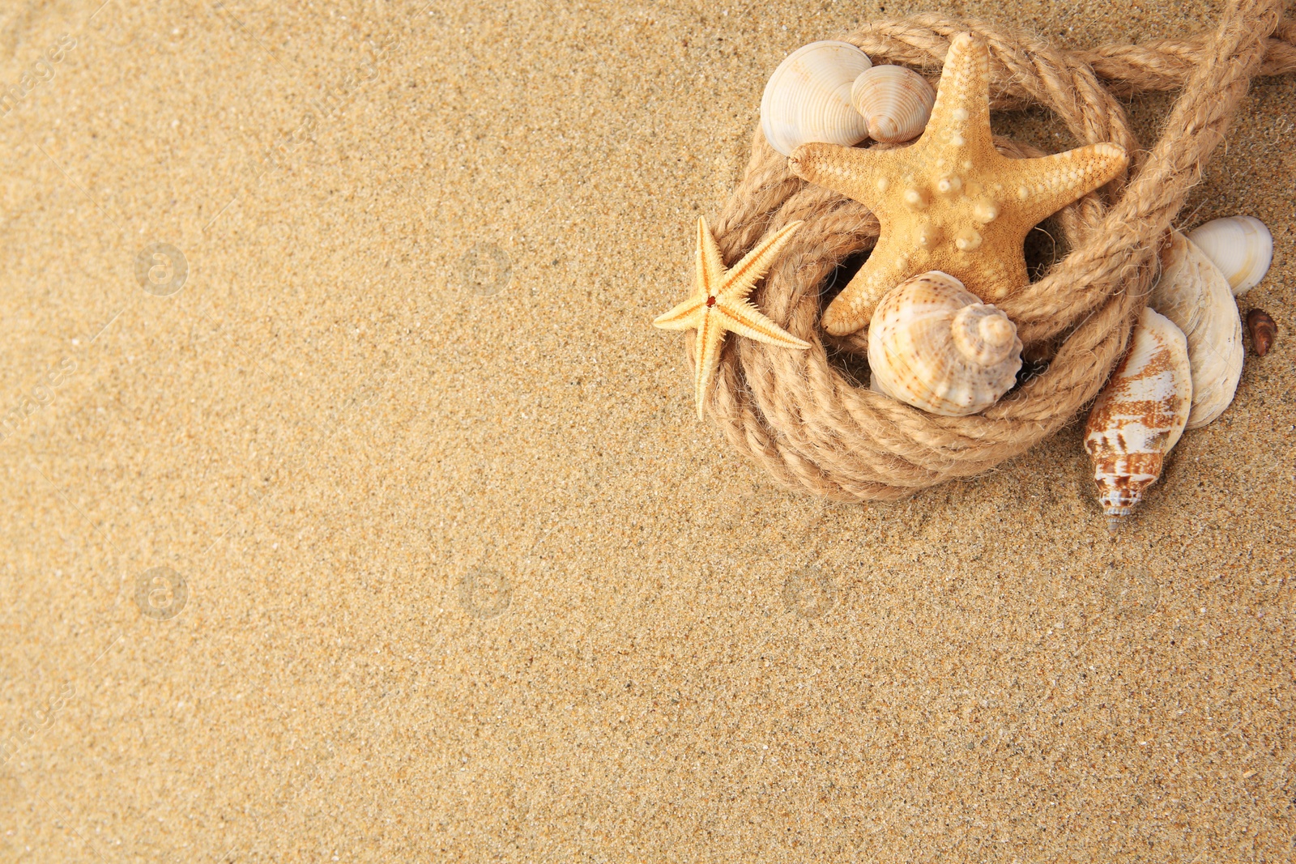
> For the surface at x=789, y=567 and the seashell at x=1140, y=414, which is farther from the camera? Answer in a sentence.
Between the seashell at x=1140, y=414 and the surface at x=789, y=567, the one that lies farther from the camera is the surface at x=789, y=567.
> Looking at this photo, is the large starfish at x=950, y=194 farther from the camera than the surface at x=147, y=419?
No
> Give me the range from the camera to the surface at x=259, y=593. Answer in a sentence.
Seen from the camera, the surface at x=259, y=593 lies at a depth of 33.7 centimetres.
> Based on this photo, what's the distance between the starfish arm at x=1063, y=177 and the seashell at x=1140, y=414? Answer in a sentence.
The Euclidean distance from the starfish arm at x=1063, y=177 to the seashell at x=1140, y=414 measures 7.5 centimetres.
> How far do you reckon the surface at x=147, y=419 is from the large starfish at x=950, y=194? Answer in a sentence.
The real-world distance between the surface at x=147, y=419 and the large starfish at x=950, y=194 is approximately 31.1 centimetres.
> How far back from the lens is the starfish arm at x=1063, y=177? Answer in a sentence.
The starfish arm at x=1063, y=177 sits 25.1 centimetres from the camera.
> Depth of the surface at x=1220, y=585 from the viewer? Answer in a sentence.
The range from the camera to the surface at x=1220, y=585 is 28.1 centimetres.
